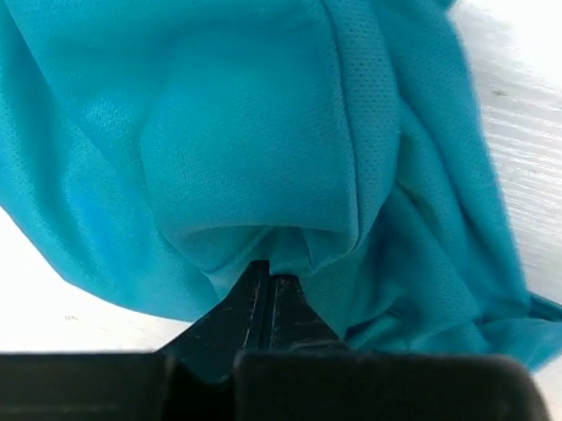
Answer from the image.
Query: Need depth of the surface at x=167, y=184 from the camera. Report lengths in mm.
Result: 133 mm
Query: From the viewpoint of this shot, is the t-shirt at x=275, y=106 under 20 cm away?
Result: yes
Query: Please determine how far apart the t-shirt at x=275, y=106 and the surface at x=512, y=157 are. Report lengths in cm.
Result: 8.3 cm
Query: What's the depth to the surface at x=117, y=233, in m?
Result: 0.184 m
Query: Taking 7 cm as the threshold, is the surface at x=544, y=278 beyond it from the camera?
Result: yes
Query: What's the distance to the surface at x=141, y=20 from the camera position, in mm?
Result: 115 mm
